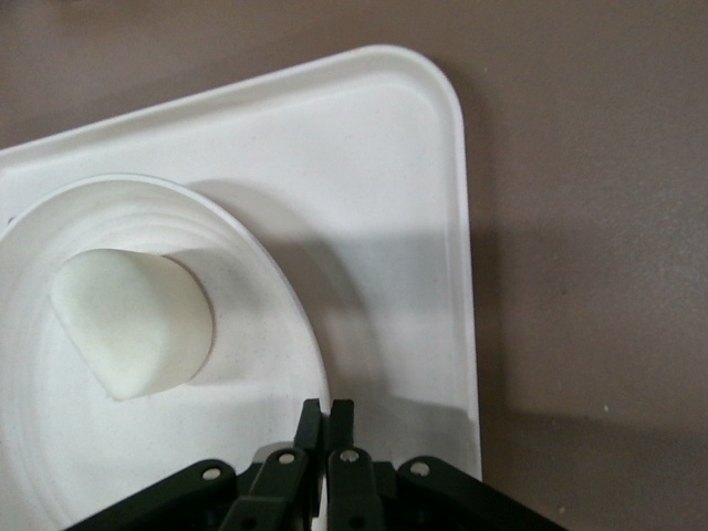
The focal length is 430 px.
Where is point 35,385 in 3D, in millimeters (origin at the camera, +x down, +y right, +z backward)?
(60, -161, -213)

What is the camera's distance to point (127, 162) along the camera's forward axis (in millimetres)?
220

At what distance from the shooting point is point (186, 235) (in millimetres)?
180

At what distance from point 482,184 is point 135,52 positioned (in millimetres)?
191

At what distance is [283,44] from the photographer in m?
0.18

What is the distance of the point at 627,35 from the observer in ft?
0.44

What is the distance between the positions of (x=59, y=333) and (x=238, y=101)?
0.471 ft

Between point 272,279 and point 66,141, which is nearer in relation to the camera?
point 272,279

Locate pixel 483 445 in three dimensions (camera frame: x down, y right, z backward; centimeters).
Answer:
(6.4, 4.6, -15.3)

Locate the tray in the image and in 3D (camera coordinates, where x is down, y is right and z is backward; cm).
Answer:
[387, 210], at (-2.2, 1.2, -16.5)

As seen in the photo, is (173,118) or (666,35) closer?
(666,35)

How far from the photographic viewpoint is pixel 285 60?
0.18 meters

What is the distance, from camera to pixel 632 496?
0.440 feet

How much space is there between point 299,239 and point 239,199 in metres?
0.04

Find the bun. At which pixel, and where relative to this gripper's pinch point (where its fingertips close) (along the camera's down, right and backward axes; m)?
[133,321], offset (-0.040, -0.071, 0.009)

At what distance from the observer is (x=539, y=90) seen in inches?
5.64

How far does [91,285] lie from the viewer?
155 mm

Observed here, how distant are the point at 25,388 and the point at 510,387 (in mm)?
229

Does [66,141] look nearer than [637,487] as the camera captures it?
No
